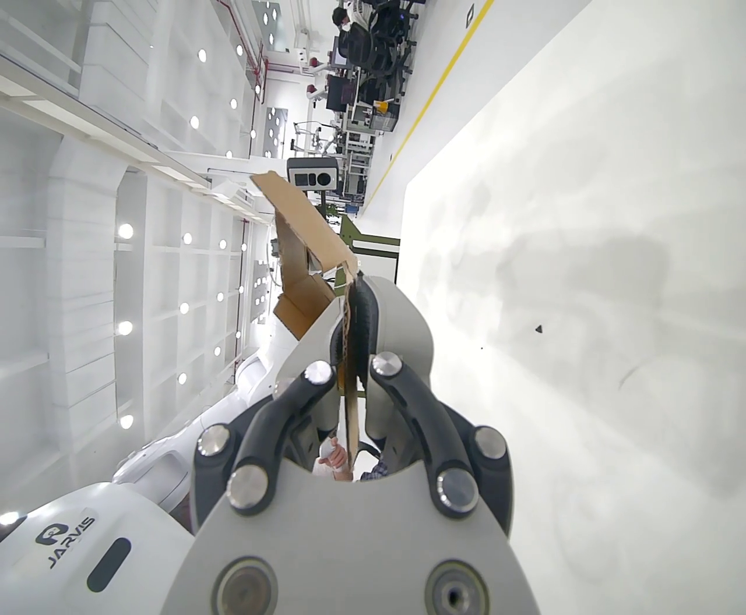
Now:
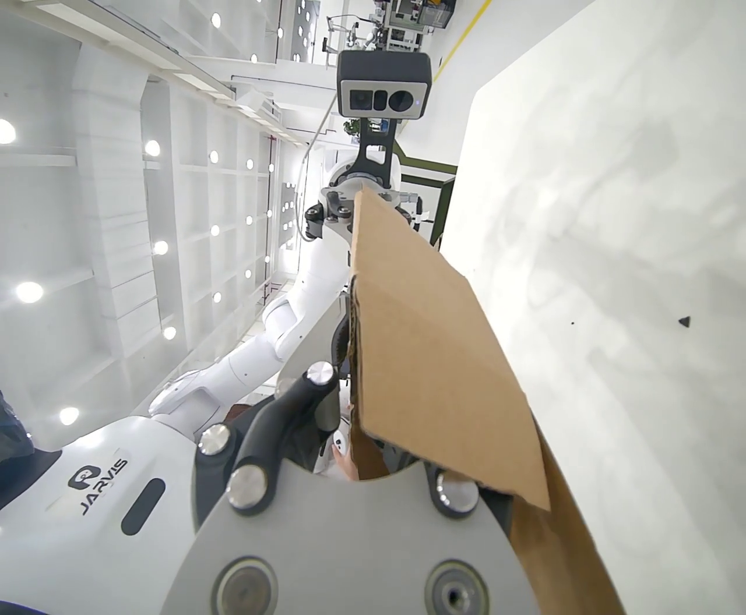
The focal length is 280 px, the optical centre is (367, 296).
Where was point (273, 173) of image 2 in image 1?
[245, 252]
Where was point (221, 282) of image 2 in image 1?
[188, 362]
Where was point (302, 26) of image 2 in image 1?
[273, 129]
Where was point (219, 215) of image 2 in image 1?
[189, 293]
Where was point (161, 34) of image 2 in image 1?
[142, 132]
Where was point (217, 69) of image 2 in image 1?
[194, 162]
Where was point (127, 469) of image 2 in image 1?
[94, 526]
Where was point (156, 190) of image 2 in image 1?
[125, 270]
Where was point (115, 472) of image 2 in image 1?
[83, 528]
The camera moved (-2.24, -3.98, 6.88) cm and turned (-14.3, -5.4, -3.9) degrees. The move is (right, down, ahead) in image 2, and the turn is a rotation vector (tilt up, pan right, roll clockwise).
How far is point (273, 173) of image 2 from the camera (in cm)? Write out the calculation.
Match in image 1: (245, 252)
Lens distortion: small
Corrected for the turn = (245, 252) rotated by (14.3, 5.4, 3.9) degrees = (273, 171)
Parallax in y = 171 - 173 = -2 px, too small to triangulate
Depth by eye ~ 686.0 cm
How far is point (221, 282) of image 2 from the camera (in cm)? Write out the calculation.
Match in image 1: (188, 362)
Lens distortion: small
Corrected for the turn = (188, 362) rotated by (14.3, 5.4, 3.9) degrees = (225, 279)
Parallax in x = 225 - 221 = 4 px, too small to triangulate
Depth by eye ~ 582.8 cm
